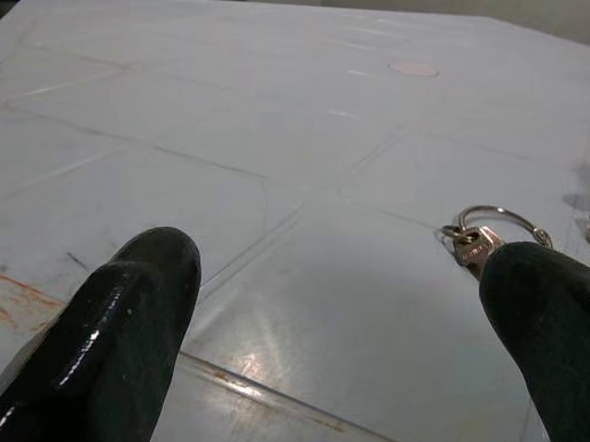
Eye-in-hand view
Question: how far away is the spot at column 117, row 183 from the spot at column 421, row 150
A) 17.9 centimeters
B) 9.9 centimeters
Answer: A

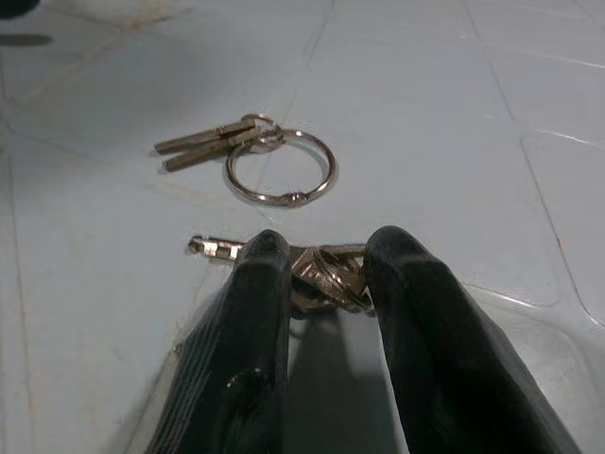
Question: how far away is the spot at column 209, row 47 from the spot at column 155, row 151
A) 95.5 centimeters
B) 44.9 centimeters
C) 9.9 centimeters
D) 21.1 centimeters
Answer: C

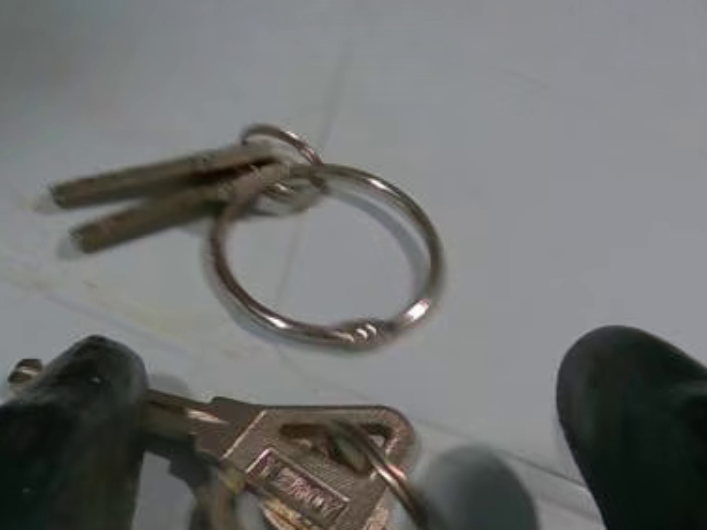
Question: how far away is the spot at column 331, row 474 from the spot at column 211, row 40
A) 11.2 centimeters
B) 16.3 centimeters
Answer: A

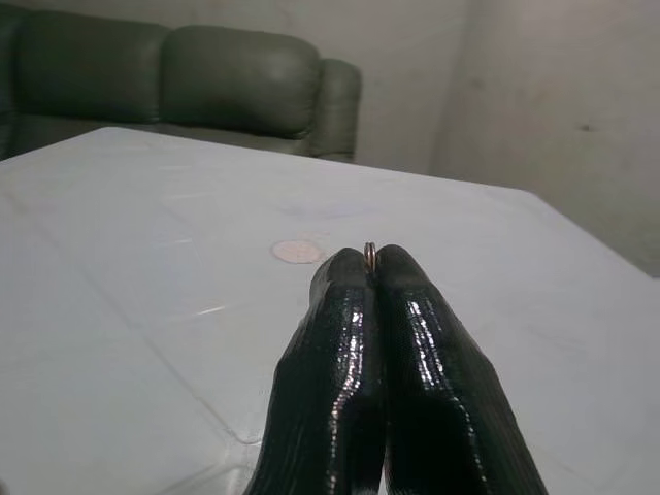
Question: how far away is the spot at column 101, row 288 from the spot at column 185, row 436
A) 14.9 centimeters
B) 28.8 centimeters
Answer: A

